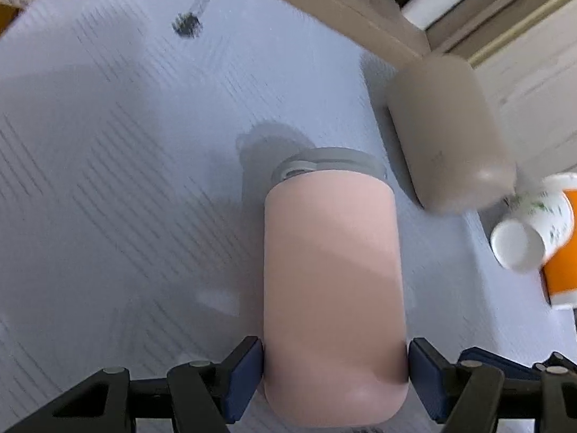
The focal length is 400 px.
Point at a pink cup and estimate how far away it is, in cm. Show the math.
Location: (332, 291)
Edge pixels: (263, 288), (403, 287)
Span in pixels = sqrt((403 - 263)^2 + (288 - 287)^2) = 140 px
Physical span: about 5.4 cm
Depth = focal length * physical span / span in pixels = 400 * 5.4 / 140 = 15.4 cm
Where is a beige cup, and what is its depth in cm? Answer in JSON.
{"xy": [449, 133], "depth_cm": 24.9}
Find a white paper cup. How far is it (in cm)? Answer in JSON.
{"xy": [533, 228], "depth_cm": 30.3}
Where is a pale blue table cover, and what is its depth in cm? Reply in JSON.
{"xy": [88, 190], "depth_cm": 15.3}
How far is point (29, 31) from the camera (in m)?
0.148
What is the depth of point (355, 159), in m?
0.166
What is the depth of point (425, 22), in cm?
62.1
